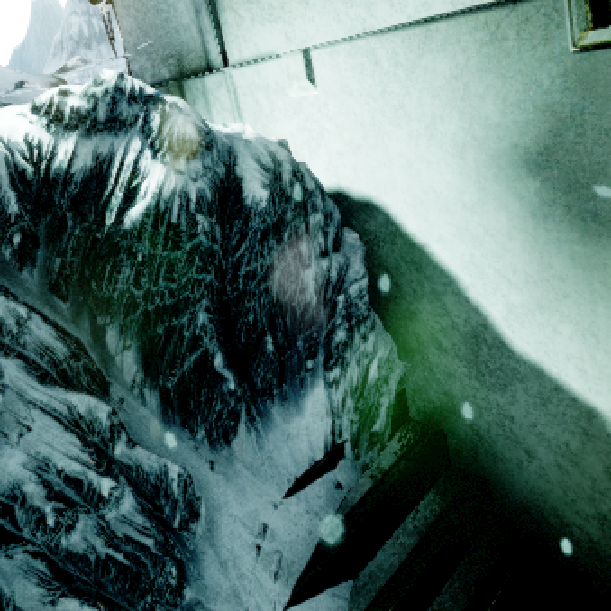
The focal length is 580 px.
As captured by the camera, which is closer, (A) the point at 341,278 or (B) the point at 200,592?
(B) the point at 200,592

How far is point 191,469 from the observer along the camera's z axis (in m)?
1.74

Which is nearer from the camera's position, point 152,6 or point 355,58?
point 355,58

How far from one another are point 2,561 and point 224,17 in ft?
6.49

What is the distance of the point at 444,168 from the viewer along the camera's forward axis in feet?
6.20

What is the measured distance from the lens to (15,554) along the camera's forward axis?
1154mm

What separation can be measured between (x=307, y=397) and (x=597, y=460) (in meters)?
0.91

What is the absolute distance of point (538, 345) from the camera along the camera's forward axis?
198 centimetres

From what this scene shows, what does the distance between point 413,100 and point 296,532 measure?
4.65ft

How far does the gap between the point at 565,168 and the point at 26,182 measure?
4.82ft

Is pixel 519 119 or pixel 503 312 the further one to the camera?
pixel 503 312

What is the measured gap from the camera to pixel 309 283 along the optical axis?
6.79ft

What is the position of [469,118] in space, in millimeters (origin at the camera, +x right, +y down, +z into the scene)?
(492, -575, 1756)

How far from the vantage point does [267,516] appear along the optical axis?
1.91 meters

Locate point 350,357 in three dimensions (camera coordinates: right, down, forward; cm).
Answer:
(15, 17, 221)

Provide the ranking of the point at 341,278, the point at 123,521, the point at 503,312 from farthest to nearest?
the point at 341,278, the point at 503,312, the point at 123,521

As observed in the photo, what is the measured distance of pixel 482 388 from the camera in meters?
2.20

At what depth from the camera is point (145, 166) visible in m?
1.51

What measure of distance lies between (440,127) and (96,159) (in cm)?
107

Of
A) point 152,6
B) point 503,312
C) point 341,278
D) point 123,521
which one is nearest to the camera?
point 123,521

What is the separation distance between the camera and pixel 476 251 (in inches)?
77.1

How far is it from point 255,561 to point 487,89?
1519 millimetres

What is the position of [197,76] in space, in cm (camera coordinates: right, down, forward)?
(-49, -103, 244)
